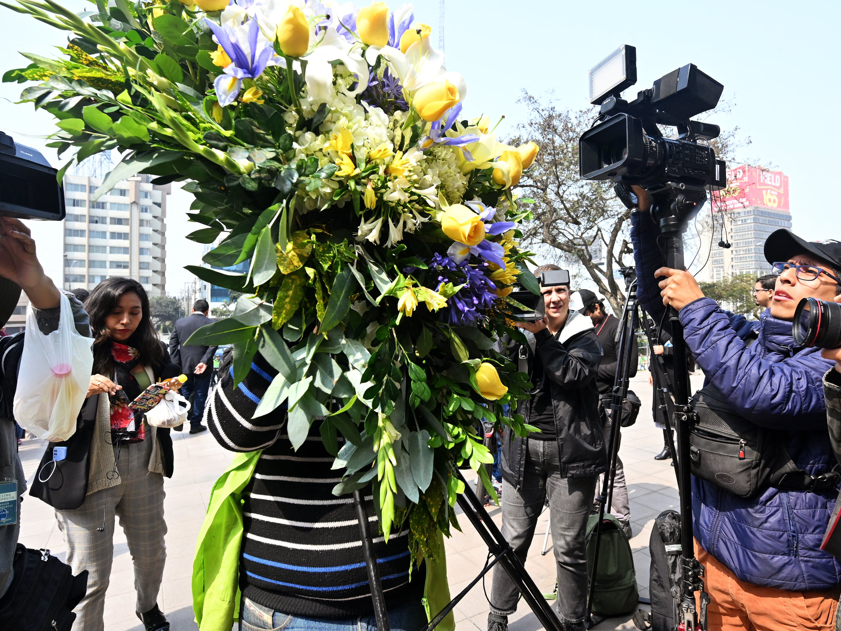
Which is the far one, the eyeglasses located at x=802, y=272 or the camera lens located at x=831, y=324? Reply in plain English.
Measured from the camera, the farther of the eyeglasses located at x=802, y=272 and the camera lens located at x=831, y=324 is the eyeglasses.
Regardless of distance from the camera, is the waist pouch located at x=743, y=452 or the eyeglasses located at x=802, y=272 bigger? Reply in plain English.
Regardless of how they appear in the image, the bigger of the waist pouch located at x=743, y=452 and the eyeglasses located at x=802, y=272 is the waist pouch.
